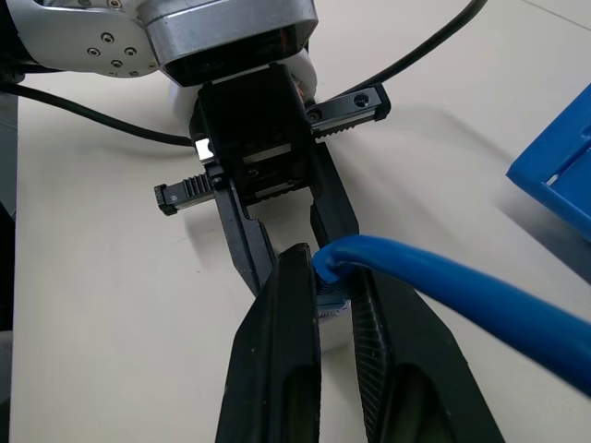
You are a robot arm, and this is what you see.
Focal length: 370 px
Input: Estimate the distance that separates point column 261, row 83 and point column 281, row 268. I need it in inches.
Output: 3.2
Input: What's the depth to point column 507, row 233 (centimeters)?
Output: 18.0
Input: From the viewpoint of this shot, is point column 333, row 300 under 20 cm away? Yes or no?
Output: Yes
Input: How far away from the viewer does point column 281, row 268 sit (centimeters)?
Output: 7.9
